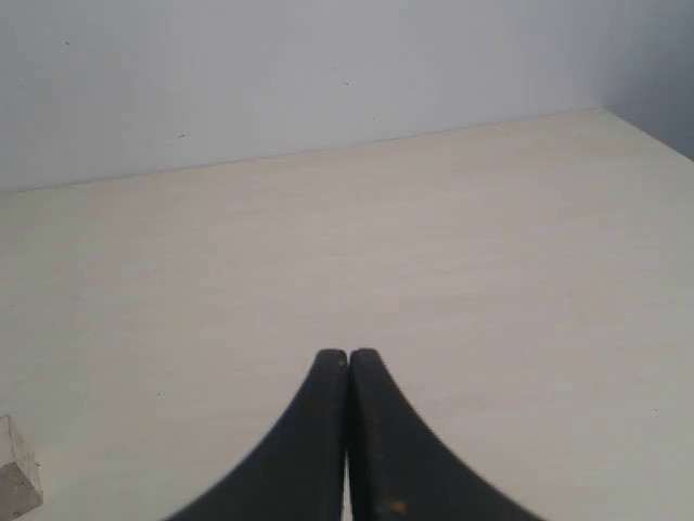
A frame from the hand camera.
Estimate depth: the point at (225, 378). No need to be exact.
37 centimetres.
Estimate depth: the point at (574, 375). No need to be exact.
35 centimetres.
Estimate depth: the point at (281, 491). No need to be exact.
7 centimetres.
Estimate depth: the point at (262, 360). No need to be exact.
38 centimetres.
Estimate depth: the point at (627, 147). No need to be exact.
61 centimetres.
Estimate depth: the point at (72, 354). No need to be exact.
41 centimetres.
